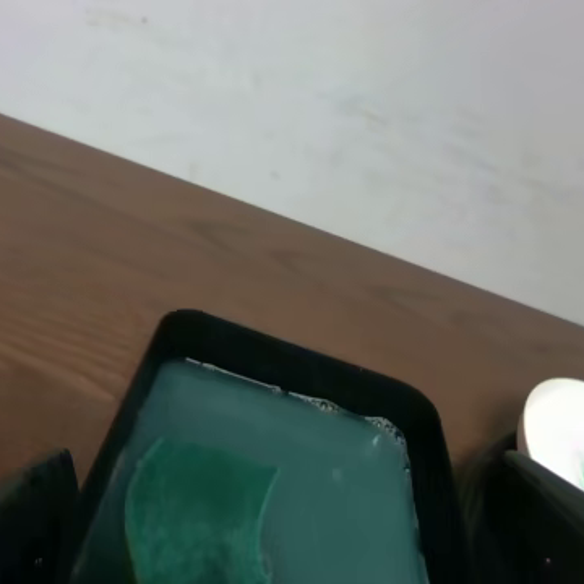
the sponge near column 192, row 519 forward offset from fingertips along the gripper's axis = 0.100m
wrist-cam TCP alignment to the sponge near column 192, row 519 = left: 0.041m, then down: 0.127m
